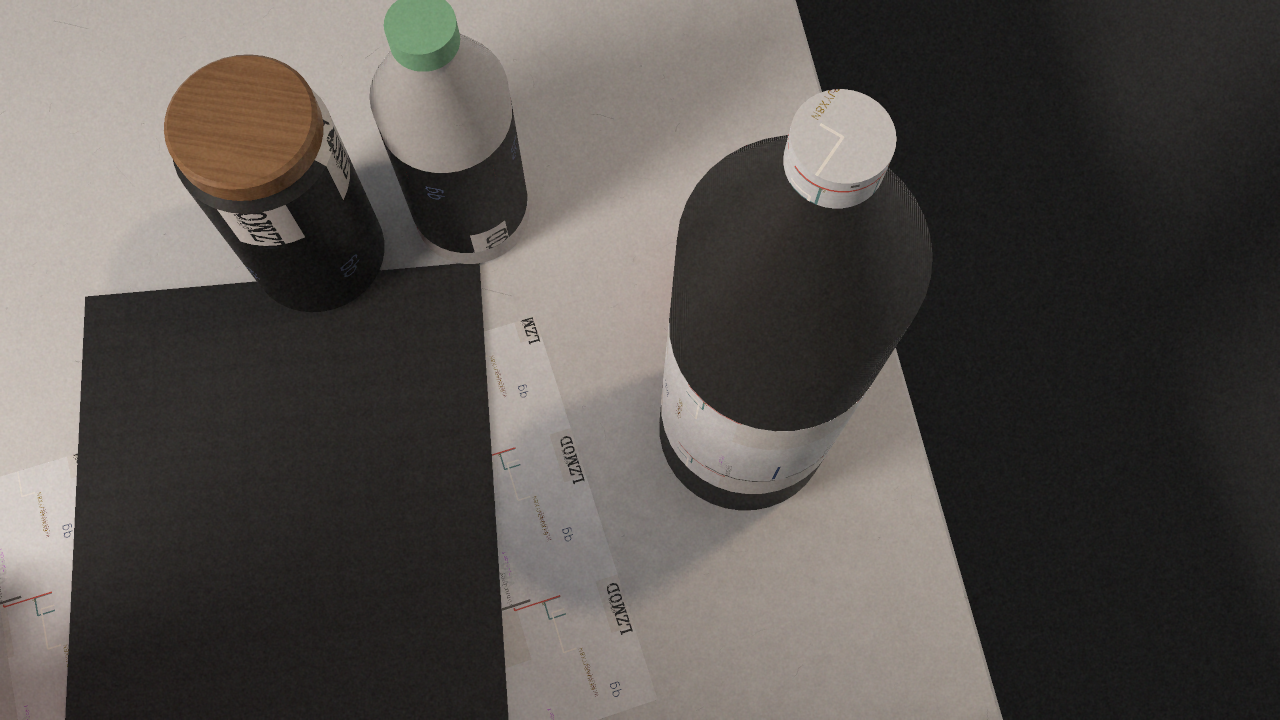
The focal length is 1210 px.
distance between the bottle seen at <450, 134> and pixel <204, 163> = 0.105 m
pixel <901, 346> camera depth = 1.518 m
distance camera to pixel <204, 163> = 0.516 m
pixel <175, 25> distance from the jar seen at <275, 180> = 0.256 m
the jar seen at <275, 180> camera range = 0.518 m
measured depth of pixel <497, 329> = 0.653 m
